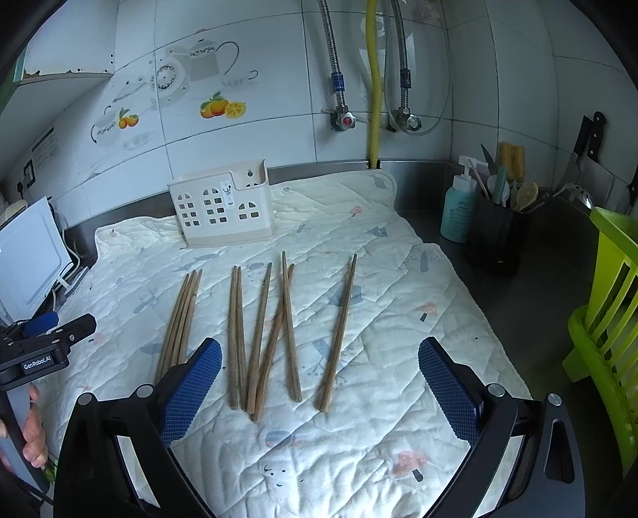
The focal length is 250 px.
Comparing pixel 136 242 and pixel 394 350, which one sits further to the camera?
pixel 136 242

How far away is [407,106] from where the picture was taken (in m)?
0.39

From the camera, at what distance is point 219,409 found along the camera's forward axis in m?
0.19

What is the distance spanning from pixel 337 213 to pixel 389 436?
0.43 metres

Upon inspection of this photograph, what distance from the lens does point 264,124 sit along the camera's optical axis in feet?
1.41

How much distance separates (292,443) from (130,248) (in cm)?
59.4

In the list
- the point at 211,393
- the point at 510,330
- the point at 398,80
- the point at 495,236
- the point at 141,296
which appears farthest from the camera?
the point at 398,80

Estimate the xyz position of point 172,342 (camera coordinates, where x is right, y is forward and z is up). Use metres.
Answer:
(-0.179, 0.253, -0.088)

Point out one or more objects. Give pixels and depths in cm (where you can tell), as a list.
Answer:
- steel counter [518,303]: 26.4 cm
- black utensil pot [499,231]: 29.6 cm
- cream plastic utensil holder [223,209]: 41.1 cm
- quilted white mat [399,303]: 28.4 cm
- teal pump bottle [459,211]: 37.8 cm
- green rack [602,311]

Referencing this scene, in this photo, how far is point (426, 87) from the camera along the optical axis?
392 millimetres

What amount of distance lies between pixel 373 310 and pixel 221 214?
0.32 meters

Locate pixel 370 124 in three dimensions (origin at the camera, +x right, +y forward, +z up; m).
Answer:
(0.110, 0.441, 0.307)

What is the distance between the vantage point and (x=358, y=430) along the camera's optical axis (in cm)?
16.7

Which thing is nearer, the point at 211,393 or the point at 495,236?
the point at 211,393

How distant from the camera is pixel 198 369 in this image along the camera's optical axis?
3.29 inches

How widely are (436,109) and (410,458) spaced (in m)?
0.62

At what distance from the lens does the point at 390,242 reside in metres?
0.40

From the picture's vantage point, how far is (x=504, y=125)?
0.960 feet
